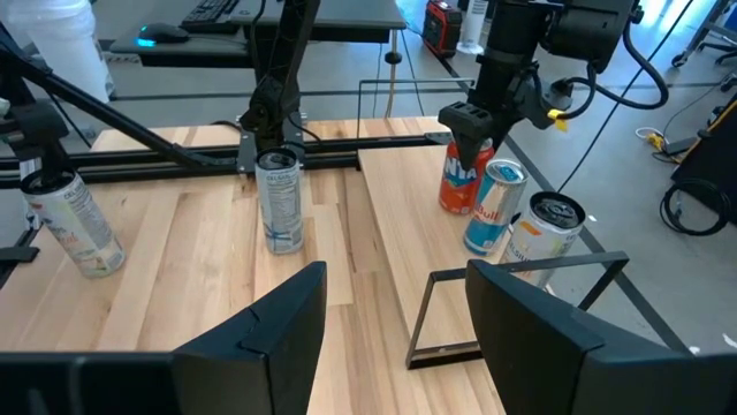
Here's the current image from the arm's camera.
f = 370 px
Q1. If this photo were flipped left-to-right, would the silver-grey can at pixel (x=278, y=163) be to the right or left of the red can at pixel (x=462, y=180)?
a) right
b) left
A1. a

Q2. Coming at the silver-grey can at pixel (x=278, y=163) from the same side as the red can at pixel (x=462, y=180): is that the right or left in the camera image?
a) left
b) right
A2. b

Q3. Which way should the white-and-blue can at pixel (x=504, y=173) slide to reach the farther side edge of the photo, left or right?
a) right
b) left
A3. b

